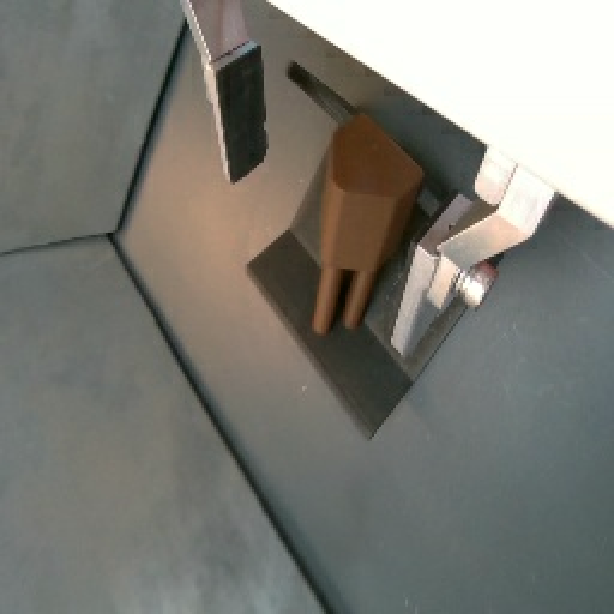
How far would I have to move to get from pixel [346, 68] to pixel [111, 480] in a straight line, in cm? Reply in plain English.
The distance of pixel [346, 68] from pixel [111, 480] is about 30.5 centimeters.
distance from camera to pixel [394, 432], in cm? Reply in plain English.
The estimated depth of pixel [394, 432] from the camera is 25.1 centimeters.
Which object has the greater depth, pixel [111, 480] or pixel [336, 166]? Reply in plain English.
Looking at pixel [111, 480] and pixel [336, 166], the one further back is pixel [111, 480].
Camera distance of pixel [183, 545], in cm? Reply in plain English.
The camera is separated from pixel [183, 545] by 29.6 centimeters.
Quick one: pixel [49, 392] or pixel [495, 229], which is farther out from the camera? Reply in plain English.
Of the pair pixel [495, 229] and pixel [49, 392], the one farther out is pixel [49, 392].
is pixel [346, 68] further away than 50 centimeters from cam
nope
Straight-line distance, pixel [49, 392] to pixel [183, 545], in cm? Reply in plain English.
The actual distance between pixel [49, 392] and pixel [183, 545] is close to 16.7 centimeters.
